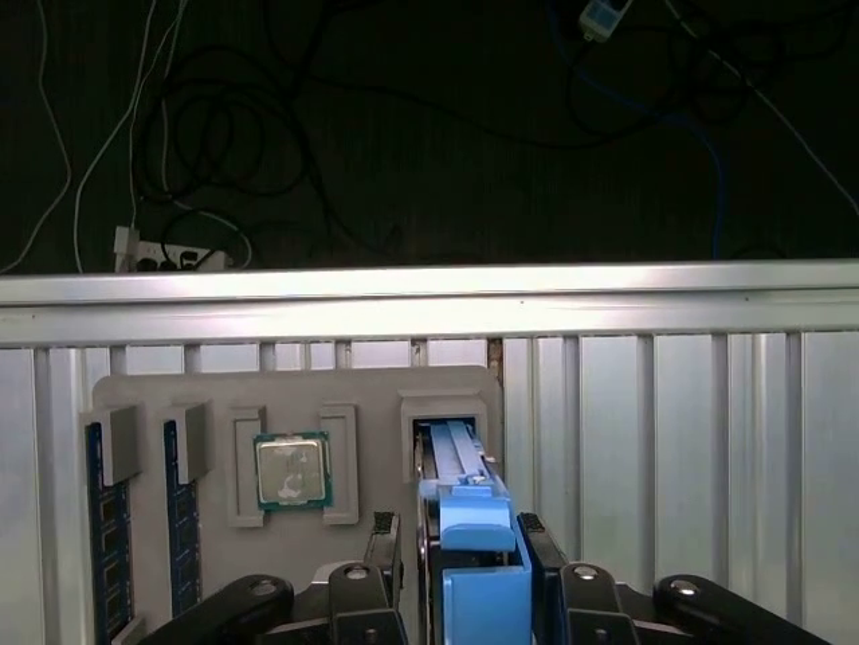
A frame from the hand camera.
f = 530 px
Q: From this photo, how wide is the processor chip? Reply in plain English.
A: Something like 3.4 centimeters.
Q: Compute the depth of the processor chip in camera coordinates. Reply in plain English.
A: Roughly 25.9 centimeters from the viewpoint.
